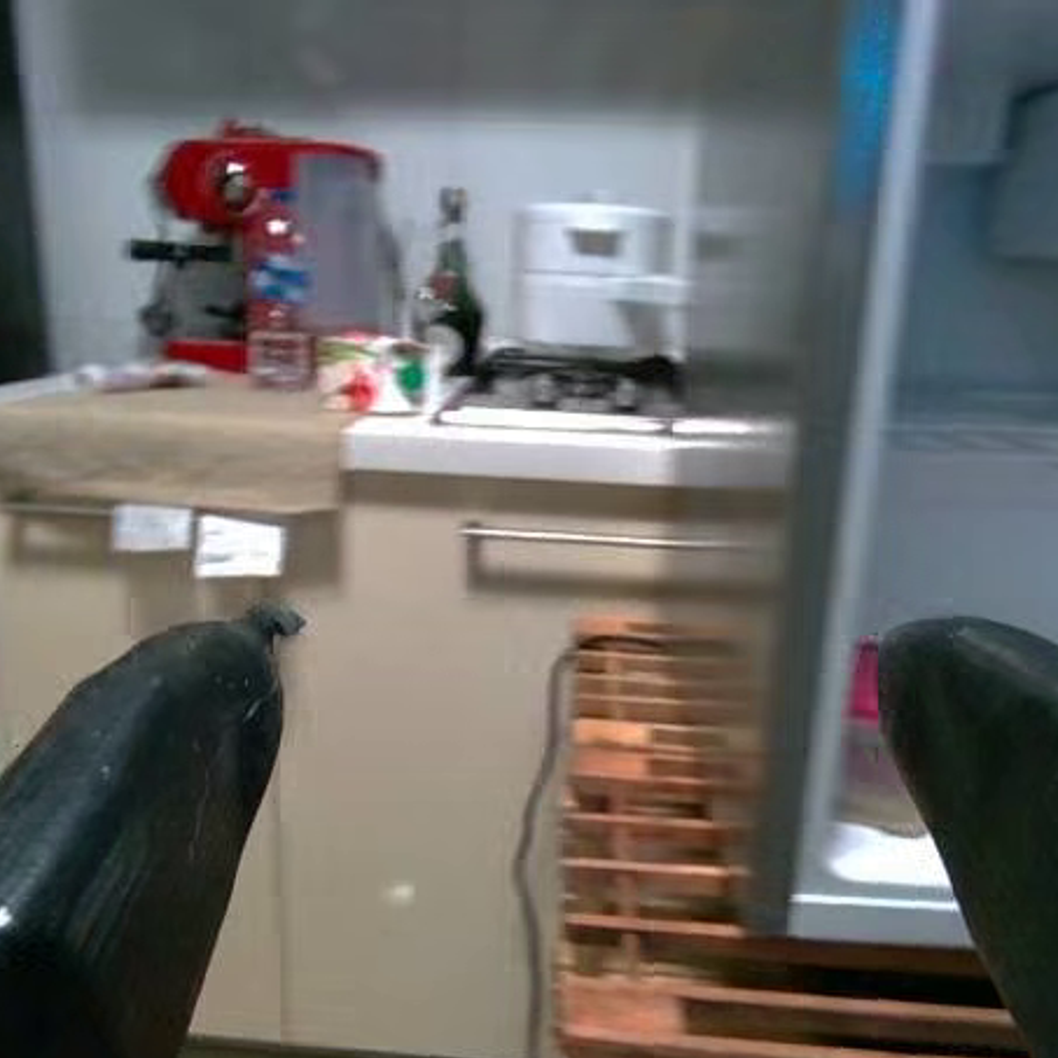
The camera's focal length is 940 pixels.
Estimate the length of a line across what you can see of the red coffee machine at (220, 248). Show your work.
Actual size ≈ 30.1 cm
Opposite edges: (132, 257), (381, 233)
Apparent size = √((381 − 132)² + (257 − 233)²) = 250 px
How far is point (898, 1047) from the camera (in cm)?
40.6
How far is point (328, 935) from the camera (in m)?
0.950
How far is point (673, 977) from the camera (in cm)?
44.1
